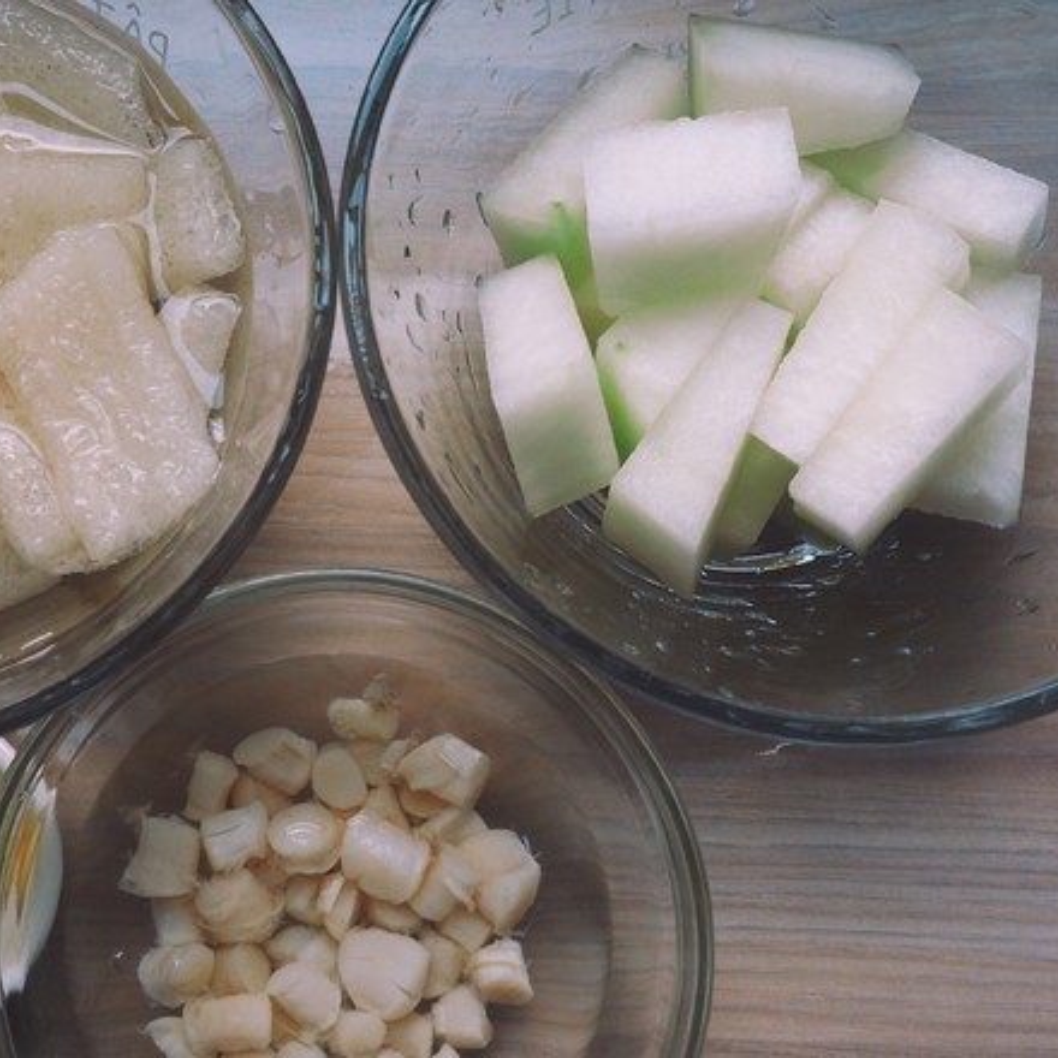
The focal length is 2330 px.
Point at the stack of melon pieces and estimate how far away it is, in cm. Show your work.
Pixel: (761, 304)
Edge pixels: (501, 251), (1035, 347)
Apparent span = √((1035 - 501)² + (347 - 251)²) = 543 px
True span ≈ 11.0 cm
Depth = focal length × true span / apparent span = 2330 × 11.0 / 543 = 47.2 cm
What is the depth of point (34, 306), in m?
0.464
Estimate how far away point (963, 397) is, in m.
0.461
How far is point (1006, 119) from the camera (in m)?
0.511
